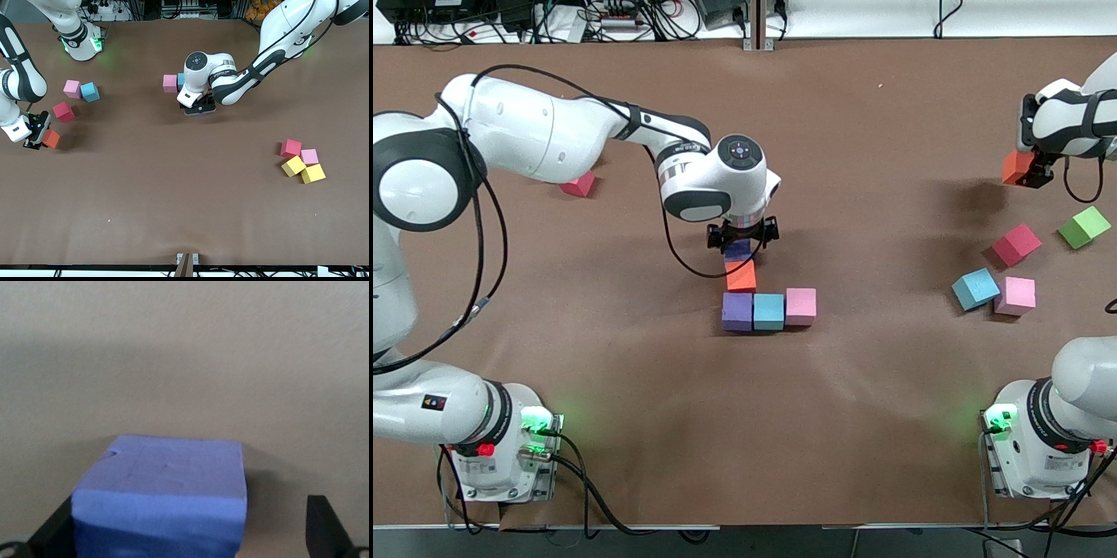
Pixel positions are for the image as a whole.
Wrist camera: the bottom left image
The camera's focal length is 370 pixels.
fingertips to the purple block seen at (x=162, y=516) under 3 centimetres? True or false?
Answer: False
